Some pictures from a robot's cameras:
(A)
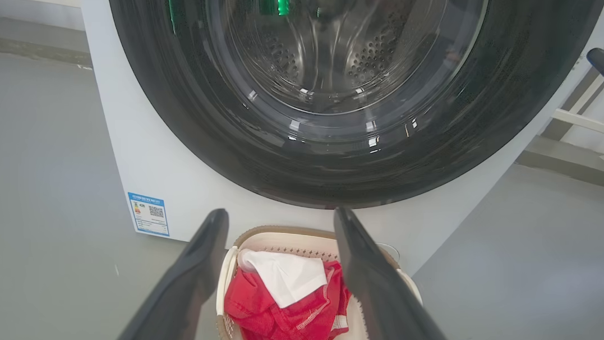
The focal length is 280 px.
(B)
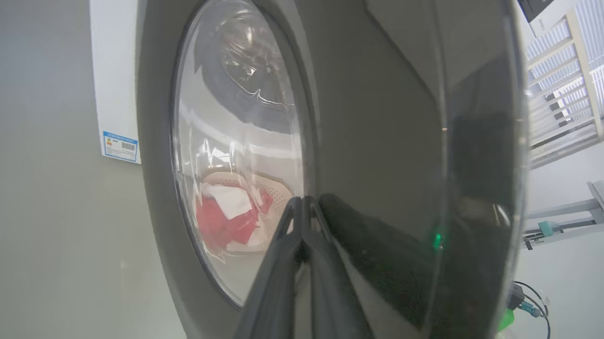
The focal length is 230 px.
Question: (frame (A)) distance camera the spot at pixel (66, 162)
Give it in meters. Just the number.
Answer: 0.589

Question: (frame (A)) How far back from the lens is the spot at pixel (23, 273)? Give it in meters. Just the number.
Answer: 0.400

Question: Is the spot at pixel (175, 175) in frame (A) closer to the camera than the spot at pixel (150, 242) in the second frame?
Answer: yes

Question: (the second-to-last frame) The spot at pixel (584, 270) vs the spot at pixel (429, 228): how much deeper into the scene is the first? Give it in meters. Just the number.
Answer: 0.449

